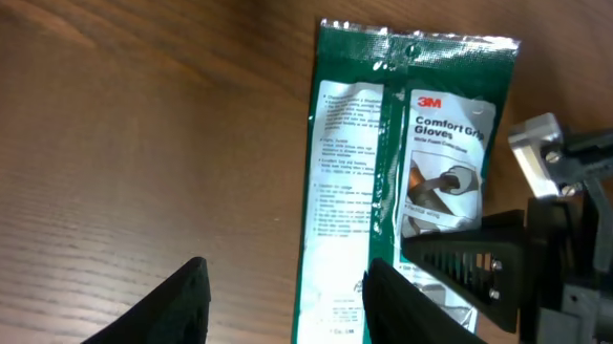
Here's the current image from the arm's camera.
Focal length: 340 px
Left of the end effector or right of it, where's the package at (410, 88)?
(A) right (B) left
(A) right
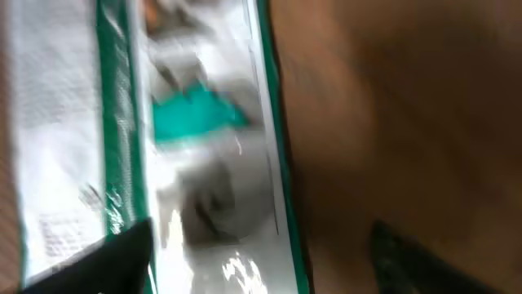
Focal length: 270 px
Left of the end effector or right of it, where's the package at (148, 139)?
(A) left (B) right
(A) left
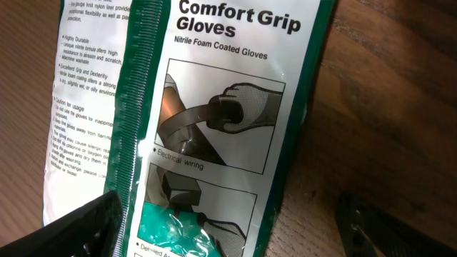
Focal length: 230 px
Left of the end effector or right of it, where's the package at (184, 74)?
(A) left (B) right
(A) left
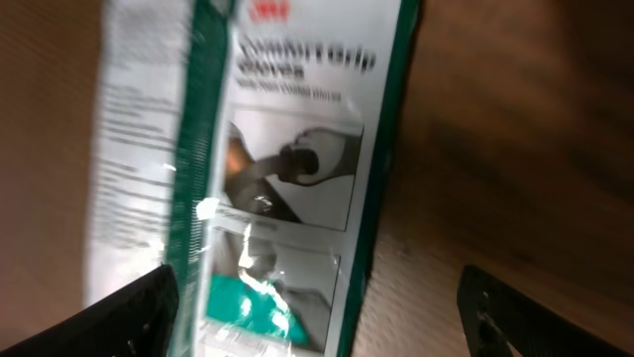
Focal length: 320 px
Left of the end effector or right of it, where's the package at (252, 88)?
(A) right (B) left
(B) left
